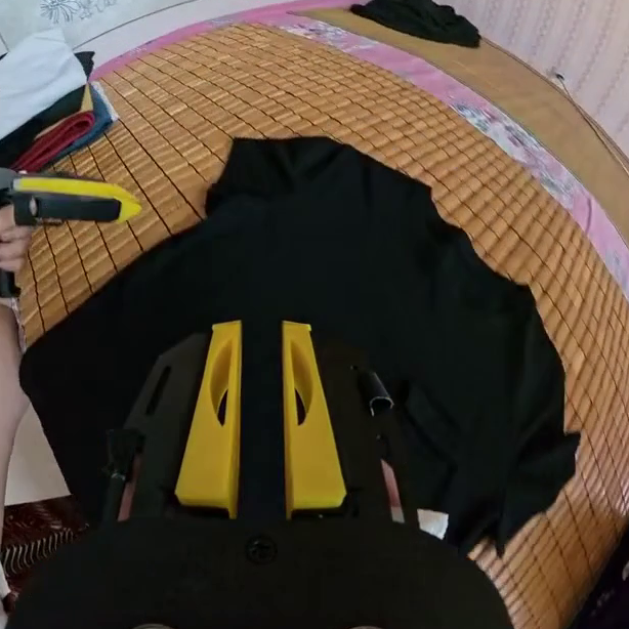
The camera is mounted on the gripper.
the surface at (x=289, y=207) z distance from camera (centimeters):
32
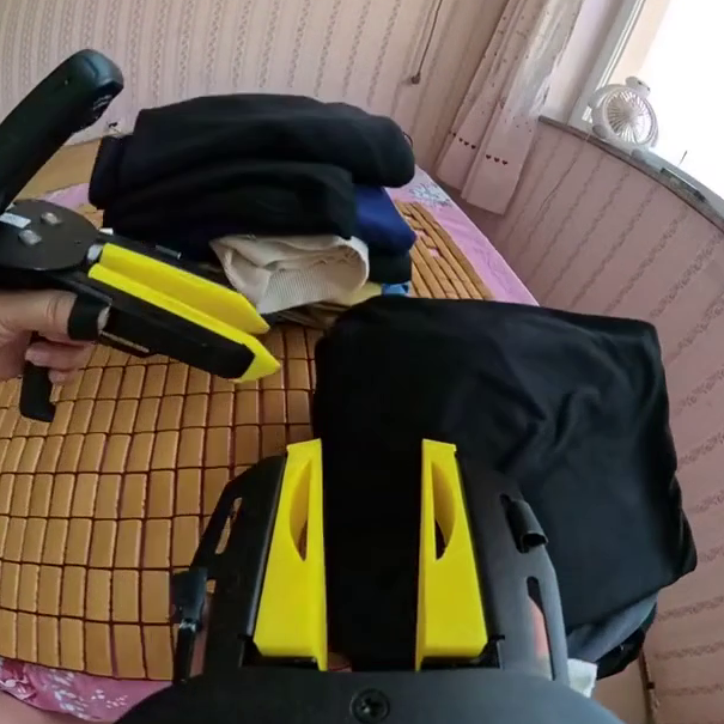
the surface at (x=461, y=515) z distance from camera (centimeters):
8
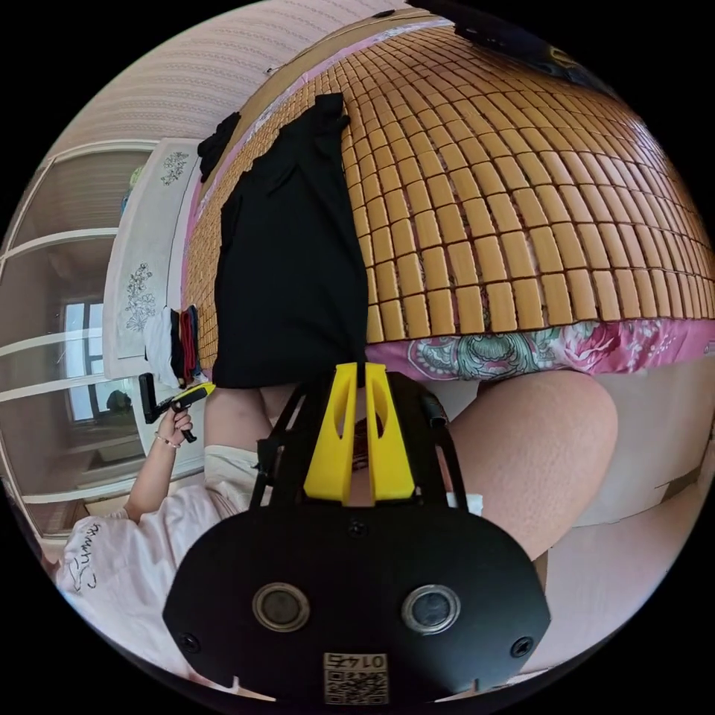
the surface at (x=441, y=184) z distance from camera (centimeters):
14
